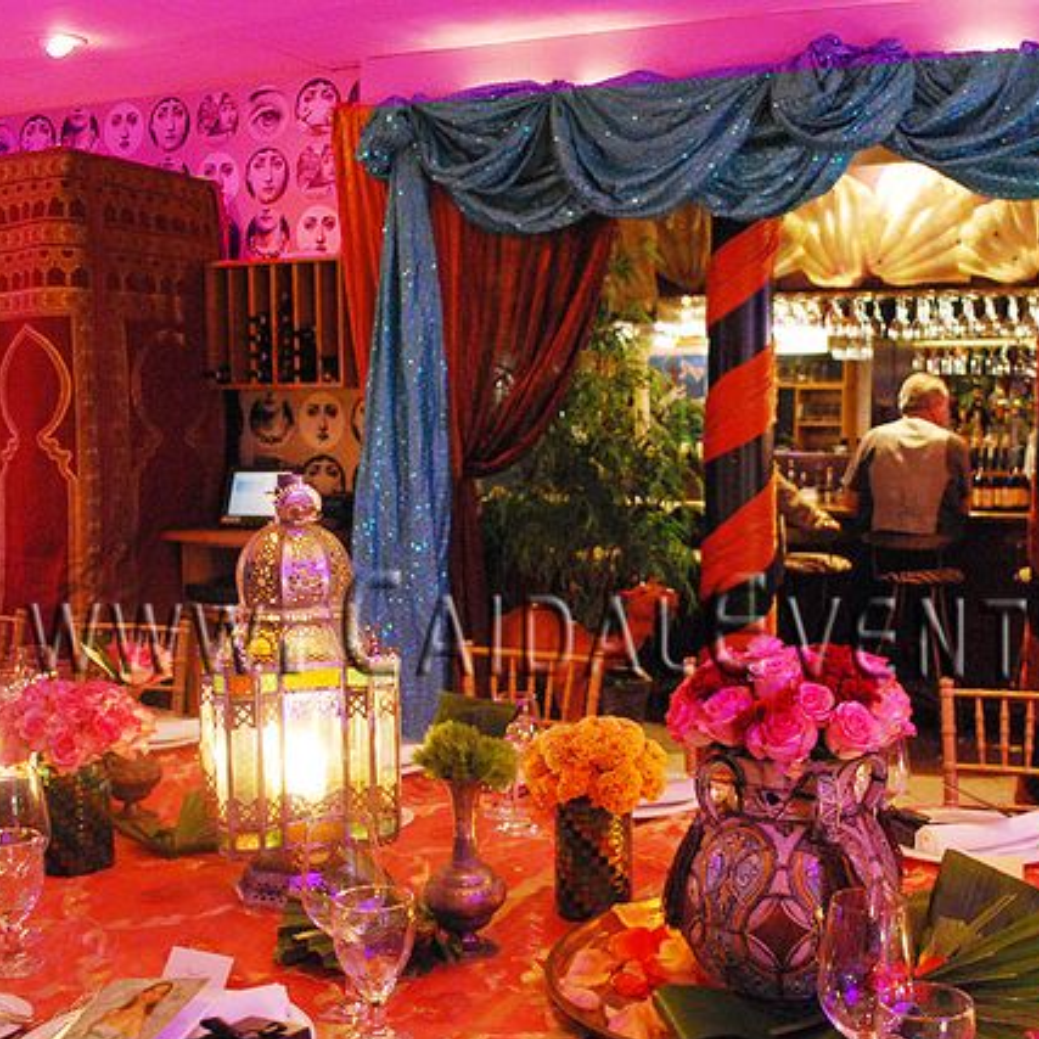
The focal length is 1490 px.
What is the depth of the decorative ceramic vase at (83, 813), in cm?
212.3
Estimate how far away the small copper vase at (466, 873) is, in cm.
188.2
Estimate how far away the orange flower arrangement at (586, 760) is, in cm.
193.1
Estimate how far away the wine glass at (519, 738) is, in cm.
246.1
